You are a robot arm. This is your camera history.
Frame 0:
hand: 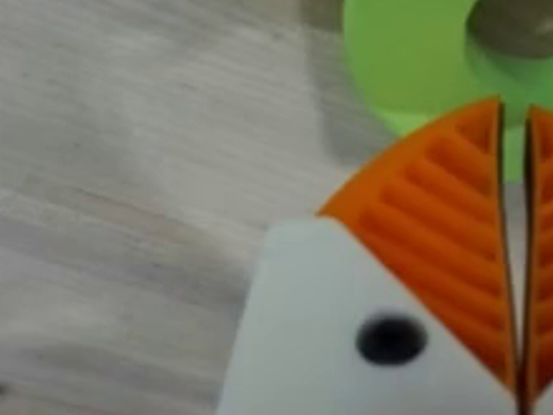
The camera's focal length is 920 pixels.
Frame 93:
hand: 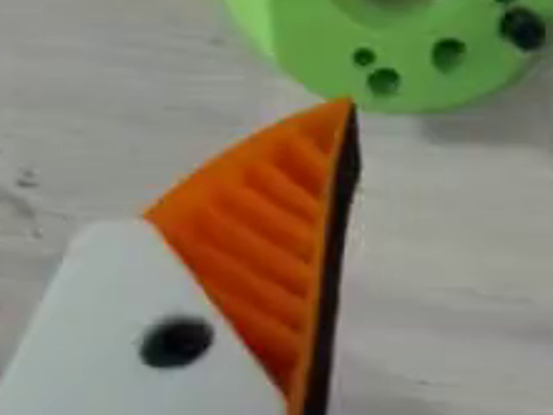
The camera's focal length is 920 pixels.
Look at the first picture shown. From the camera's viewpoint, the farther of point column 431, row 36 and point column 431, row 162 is point column 431, row 36.
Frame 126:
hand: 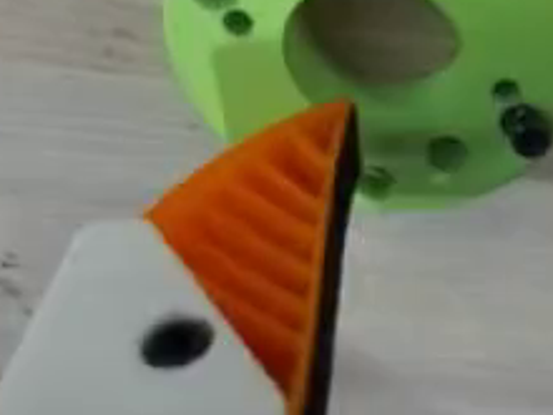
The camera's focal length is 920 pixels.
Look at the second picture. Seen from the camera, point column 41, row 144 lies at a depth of 26 cm.
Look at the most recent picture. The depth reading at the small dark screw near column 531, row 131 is 16 cm.
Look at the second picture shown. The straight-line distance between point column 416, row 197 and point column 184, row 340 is 12 cm.
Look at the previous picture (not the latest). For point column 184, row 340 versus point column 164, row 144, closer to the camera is point column 184, row 340.
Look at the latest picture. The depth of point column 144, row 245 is 14 cm.
